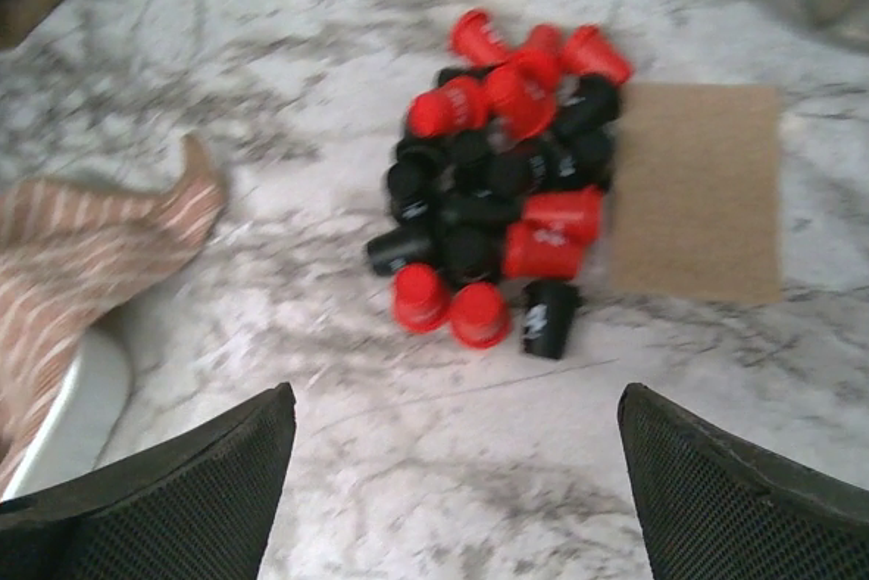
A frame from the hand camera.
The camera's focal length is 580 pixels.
Align with the striped pink cloth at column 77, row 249: left or right?
left
How much does the wrist need to advance for the fingertips to be even with the striped pink cloth?
about 17.5 centimetres
